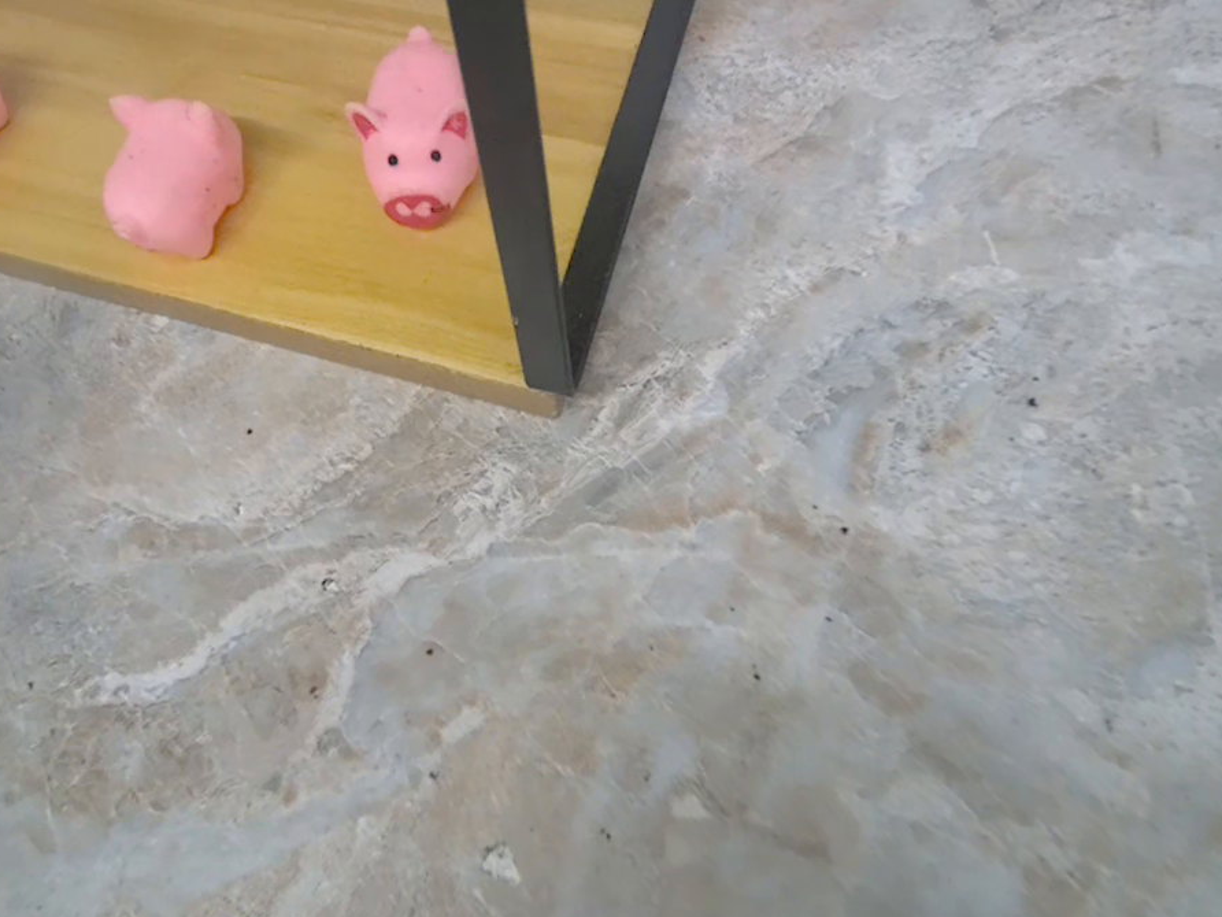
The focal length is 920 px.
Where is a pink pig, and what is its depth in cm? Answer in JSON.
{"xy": [418, 148], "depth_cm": 24.0}
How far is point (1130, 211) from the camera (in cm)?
25.2
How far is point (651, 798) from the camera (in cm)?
20.3
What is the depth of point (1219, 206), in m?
0.250
